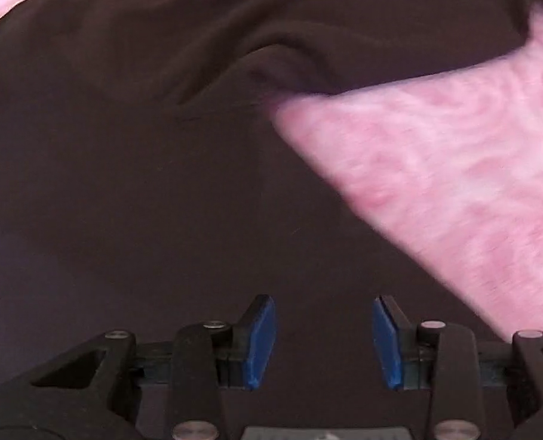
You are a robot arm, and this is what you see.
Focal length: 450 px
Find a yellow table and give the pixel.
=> This photo doesn't show any yellow table.
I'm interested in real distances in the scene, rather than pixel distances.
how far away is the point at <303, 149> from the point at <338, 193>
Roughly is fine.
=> approx 3 cm
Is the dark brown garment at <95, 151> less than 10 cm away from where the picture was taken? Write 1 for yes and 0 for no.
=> 0
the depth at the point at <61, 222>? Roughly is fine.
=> Approximately 23 cm.
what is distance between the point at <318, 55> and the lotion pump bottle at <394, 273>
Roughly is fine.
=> There isn't a lotion pump bottle in this view.
